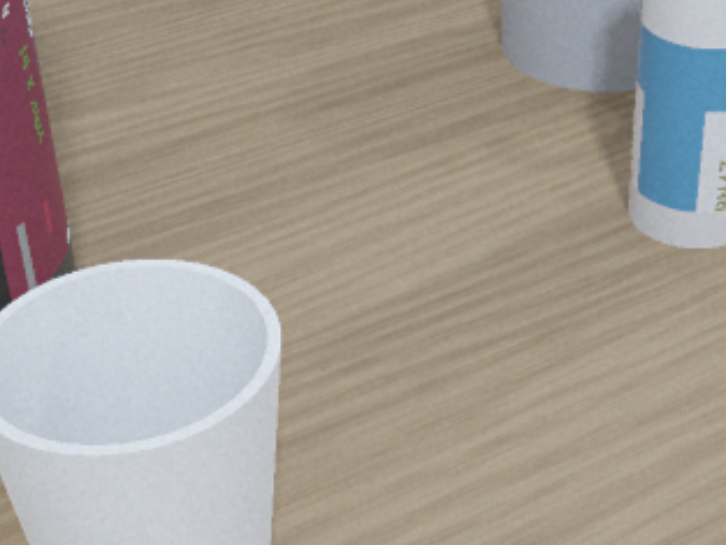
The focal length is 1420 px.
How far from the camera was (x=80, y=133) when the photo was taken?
58.3cm

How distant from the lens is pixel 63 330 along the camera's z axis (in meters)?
0.34

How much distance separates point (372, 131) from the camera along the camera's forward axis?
0.57m

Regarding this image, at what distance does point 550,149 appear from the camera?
557 mm

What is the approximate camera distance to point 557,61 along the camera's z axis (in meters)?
0.59

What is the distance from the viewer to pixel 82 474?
295mm
